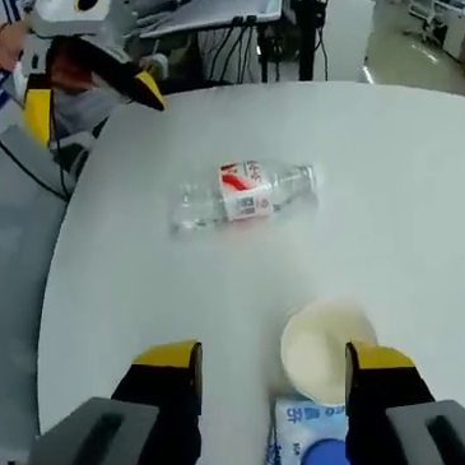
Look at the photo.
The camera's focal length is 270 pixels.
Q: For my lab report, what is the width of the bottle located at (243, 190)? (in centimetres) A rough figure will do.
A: Edge to edge, the bottle located at (243, 190) spans 6 cm.
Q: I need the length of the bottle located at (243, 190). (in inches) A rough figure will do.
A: The longest measurement of the bottle located at (243, 190) is around 6 in.
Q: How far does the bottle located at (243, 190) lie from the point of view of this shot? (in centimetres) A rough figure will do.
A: The bottle located at (243, 190) appears at a camera distance of 27 cm.
